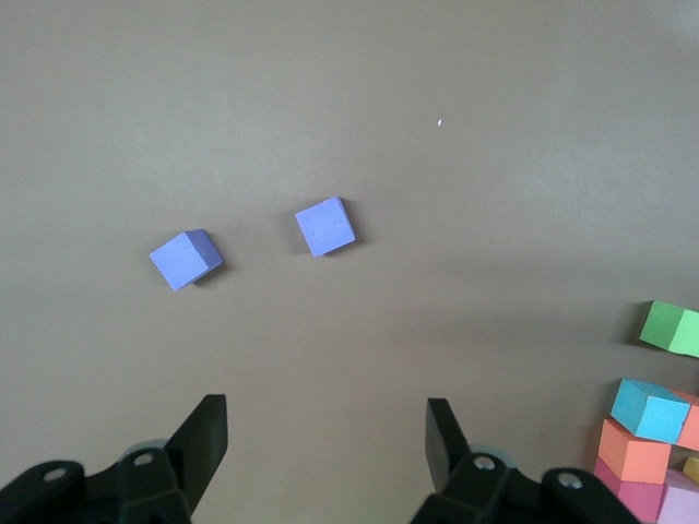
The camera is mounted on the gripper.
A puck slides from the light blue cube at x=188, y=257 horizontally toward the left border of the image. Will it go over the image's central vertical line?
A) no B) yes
A
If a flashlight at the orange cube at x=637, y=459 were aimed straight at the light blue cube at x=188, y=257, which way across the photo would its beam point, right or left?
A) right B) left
B
